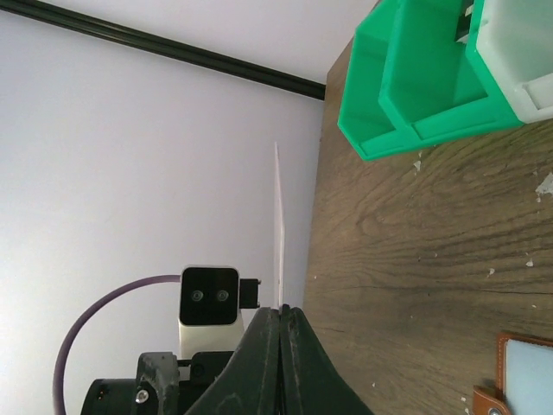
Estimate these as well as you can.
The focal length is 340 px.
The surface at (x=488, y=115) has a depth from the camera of 10.3 inches.
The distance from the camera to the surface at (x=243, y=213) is 29.9 inches.
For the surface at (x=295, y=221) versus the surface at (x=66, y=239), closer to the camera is the surface at (x=66, y=239).
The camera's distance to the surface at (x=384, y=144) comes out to 16.2 inches.
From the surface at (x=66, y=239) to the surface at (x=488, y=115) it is 28.0 inches.
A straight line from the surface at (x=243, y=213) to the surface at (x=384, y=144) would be 16.3 inches long.
